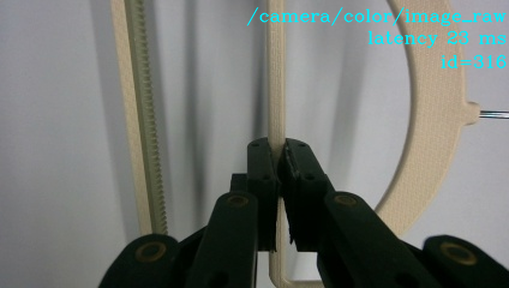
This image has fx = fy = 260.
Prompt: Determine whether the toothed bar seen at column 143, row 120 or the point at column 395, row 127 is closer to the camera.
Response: the toothed bar seen at column 143, row 120

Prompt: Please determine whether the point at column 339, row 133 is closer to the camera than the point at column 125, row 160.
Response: no

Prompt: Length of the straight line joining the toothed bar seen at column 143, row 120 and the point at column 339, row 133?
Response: 4.6 in

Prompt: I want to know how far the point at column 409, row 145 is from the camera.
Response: 3.5 in

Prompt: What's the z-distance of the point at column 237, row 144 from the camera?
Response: 5.5 in

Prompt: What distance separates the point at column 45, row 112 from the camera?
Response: 4.1 in

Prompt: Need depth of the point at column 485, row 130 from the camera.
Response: 9.0 in

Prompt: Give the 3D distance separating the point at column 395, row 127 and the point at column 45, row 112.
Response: 7.9 in

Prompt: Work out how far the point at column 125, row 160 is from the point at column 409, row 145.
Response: 4.5 in

